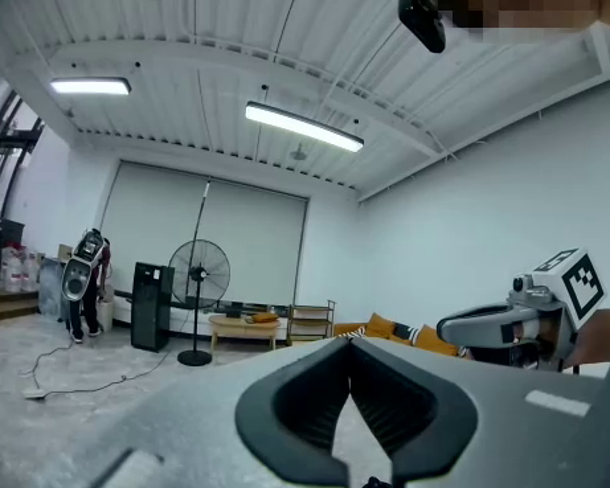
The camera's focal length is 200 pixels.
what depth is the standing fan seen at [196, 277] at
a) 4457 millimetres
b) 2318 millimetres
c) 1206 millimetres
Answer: b
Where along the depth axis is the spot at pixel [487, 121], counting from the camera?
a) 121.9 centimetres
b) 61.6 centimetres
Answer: a
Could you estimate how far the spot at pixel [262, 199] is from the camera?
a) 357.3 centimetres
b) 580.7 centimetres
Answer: a
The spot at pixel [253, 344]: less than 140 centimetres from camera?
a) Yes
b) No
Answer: b
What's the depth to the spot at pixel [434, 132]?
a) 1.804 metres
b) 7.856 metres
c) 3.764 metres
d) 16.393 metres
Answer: a
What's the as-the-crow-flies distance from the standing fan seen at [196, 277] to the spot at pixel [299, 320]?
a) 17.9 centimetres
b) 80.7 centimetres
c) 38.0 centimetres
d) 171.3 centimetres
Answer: d
